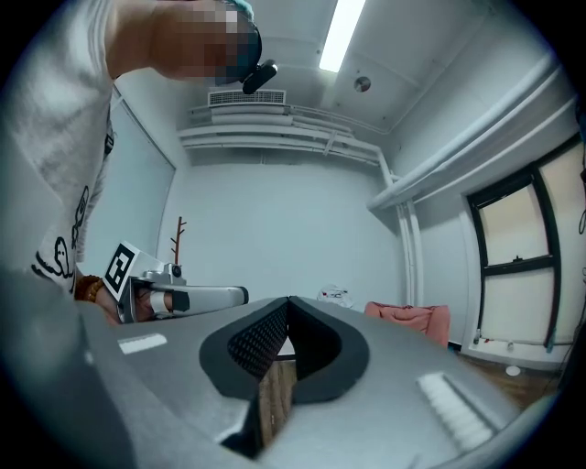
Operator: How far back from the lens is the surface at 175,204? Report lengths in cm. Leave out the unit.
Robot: 141.8
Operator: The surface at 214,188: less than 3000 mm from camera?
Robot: yes
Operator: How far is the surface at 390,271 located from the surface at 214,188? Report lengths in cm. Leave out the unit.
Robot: 276.3
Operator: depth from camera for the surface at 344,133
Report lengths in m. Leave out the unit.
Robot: 1.556
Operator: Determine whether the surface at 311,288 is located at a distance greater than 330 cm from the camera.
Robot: no
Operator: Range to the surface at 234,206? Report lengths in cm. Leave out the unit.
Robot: 165.0
